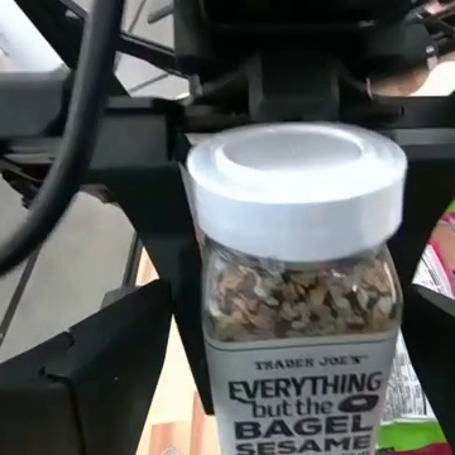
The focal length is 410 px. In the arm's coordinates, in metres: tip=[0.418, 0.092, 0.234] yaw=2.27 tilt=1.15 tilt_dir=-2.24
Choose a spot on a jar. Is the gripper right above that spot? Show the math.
Jar: at (296, 303)
Spot straight below the gripper: (290, 299)
Offset right in the picture ~ 0.009 m
Offset up in the picture ~ -0.017 m
Picture right, in the arm's axes = (cos(yaw), sin(yaw)) = (cos(2.27), sin(2.27)) = (-0.644, 0.765)
Picture up, in the arm's axes = (-sin(yaw), cos(yaw)) = (-0.765, -0.644)
Move = offset right * picture right + offset up * picture up = 0.009 * (-0.644, 0.765) + (-0.017) * (-0.765, -0.644) = (0.007, 0.018) m
New position = tip + move = (0.418, 0.092) + (0.007, 0.018) = (0.425, 0.110) m
Distance to move = sqrt(0.007**2 + 0.018**2) = 0.019 m
Lined up (within 0.02 m)? 0.019 < 0.02, so yes
